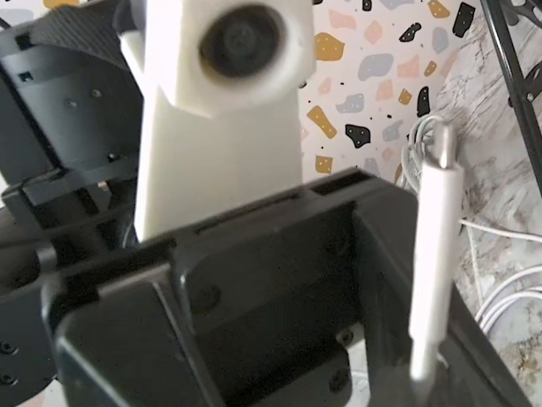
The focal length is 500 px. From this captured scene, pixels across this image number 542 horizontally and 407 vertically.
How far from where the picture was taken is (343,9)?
0.70 metres

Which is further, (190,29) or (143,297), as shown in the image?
(143,297)

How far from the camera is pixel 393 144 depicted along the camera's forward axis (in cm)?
73.9

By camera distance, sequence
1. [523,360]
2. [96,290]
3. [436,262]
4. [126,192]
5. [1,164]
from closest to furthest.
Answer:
[436,262] → [96,290] → [1,164] → [126,192] → [523,360]

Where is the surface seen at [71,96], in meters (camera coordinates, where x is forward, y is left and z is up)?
(0.201, 0.067, 0.037)

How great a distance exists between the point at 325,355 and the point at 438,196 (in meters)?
0.10

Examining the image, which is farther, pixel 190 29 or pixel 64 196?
pixel 64 196

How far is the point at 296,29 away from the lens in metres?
0.12

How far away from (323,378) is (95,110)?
11.9 centimetres

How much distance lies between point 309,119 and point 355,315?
559 mm

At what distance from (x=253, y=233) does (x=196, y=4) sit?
63 millimetres

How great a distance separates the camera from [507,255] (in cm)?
40.9

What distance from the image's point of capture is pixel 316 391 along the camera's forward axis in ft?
0.56

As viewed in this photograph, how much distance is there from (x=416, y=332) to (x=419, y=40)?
2.338 feet

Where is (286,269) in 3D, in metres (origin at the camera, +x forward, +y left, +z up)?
(0.154, -0.006, -0.017)

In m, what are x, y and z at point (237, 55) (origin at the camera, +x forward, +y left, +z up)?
(0.121, 0.007, 0.033)

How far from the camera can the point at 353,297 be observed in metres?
0.17

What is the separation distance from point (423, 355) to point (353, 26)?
2.222 ft

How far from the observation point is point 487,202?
461 millimetres

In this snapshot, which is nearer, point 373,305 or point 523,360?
point 373,305

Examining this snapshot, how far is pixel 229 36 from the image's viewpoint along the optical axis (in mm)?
118

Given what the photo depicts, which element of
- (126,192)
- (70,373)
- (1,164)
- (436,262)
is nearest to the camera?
(436,262)

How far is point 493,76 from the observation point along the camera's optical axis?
53.8 centimetres
